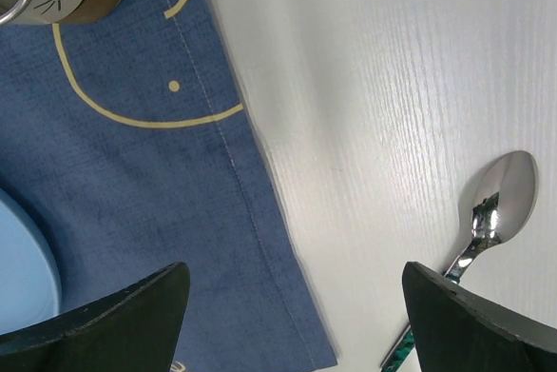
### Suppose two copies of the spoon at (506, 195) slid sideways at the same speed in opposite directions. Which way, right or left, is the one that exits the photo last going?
left

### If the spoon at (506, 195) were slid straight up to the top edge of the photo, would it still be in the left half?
no

